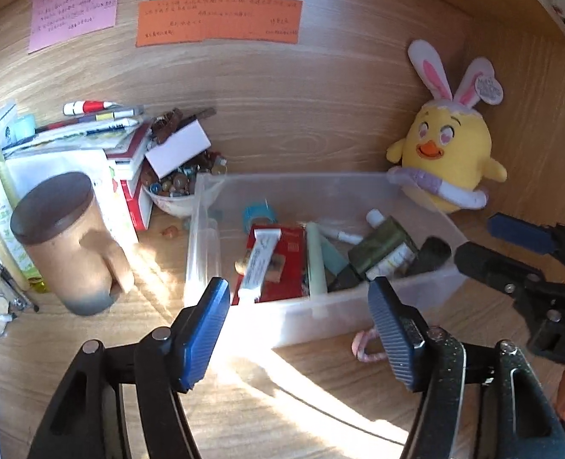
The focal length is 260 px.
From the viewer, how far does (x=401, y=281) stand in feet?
0.577

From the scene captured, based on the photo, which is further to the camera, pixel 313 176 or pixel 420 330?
pixel 313 176

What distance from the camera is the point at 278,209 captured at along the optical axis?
30.2 centimetres

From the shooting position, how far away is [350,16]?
0.261m

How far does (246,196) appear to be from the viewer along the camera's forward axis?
0.924 feet

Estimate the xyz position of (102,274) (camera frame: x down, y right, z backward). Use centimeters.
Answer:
(4.1, -15.7, -18.7)

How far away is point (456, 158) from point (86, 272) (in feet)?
1.448

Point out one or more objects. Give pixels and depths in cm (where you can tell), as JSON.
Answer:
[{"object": "white tube", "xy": [259, 264], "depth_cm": 20.7}, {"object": "brown lidded mug", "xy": [65, 246]}, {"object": "red packet", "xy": [289, 255], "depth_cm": 24.2}, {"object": "clear plastic bin", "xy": [197, 246]}, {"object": "pale green stick", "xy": [314, 264], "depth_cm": 24.6}, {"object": "yellow plush chick", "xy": [444, 153], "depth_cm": 30.4}]

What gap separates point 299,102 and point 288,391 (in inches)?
13.67

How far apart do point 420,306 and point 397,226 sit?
0.301ft

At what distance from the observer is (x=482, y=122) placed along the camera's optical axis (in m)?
0.278

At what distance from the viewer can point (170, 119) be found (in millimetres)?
249

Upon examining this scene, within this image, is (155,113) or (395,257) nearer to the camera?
(395,257)

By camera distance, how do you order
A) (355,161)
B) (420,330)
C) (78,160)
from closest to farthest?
(420,330) → (78,160) → (355,161)

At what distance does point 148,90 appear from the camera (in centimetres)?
27.1

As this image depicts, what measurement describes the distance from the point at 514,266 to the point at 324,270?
0.174 meters

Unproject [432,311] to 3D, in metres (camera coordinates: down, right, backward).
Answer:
(0.091, 0.160, -0.239)

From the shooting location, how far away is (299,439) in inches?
5.81
